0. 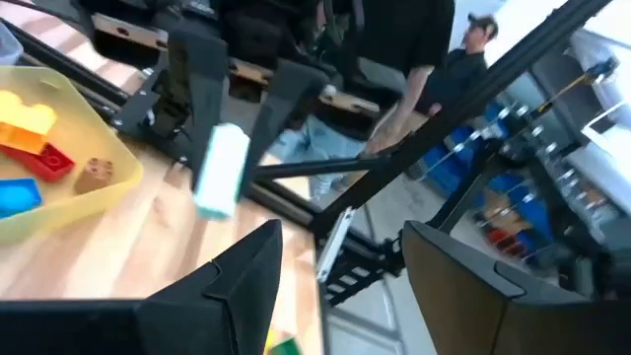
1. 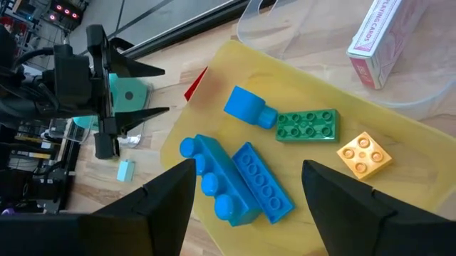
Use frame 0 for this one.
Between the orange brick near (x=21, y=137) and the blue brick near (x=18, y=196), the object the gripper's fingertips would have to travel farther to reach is the orange brick.
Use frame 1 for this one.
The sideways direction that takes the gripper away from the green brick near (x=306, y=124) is left.
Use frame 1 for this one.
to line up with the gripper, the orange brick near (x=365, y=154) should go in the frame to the left.
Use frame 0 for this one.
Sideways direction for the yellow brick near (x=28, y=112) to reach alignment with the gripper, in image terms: right.
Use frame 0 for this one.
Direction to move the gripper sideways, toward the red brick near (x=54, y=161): left.
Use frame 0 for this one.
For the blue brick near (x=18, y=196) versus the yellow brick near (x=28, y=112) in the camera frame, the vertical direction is down.
